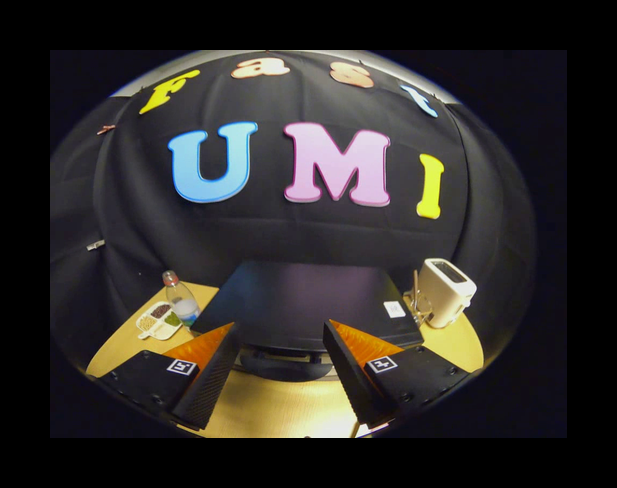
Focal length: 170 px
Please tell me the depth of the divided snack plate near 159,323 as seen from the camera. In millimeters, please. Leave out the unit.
283

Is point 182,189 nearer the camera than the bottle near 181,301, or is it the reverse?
bottle near 181,301

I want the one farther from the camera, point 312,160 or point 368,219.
point 368,219

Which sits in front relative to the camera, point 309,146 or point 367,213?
point 309,146

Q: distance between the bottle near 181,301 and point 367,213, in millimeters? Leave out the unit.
570

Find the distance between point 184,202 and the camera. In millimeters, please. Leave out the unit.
452

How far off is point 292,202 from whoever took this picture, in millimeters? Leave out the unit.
504

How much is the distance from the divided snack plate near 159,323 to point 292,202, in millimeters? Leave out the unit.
568

